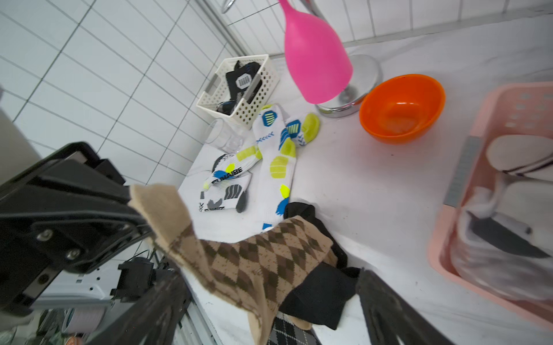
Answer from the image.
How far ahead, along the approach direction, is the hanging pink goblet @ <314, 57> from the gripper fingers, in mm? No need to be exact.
228 mm.
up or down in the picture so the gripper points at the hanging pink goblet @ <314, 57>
Up.
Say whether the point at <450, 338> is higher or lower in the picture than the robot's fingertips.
Lower.
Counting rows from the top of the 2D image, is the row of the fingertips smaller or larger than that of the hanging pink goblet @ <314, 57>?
Larger.
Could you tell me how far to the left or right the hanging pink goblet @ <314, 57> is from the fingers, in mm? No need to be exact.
Right: 59 mm.
